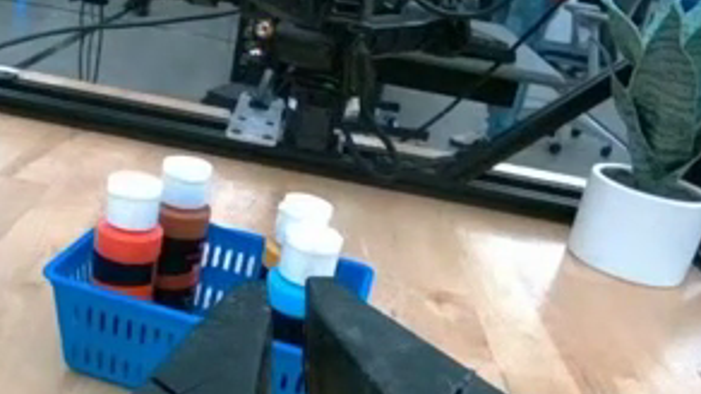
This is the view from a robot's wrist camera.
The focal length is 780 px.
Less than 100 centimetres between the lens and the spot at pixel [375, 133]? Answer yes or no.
yes

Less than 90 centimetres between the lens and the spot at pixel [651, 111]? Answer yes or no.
yes

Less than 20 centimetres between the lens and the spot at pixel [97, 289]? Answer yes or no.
no

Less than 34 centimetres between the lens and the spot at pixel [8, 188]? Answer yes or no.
no

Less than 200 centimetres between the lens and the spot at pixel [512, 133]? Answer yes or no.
yes

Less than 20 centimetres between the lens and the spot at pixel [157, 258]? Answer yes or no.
no

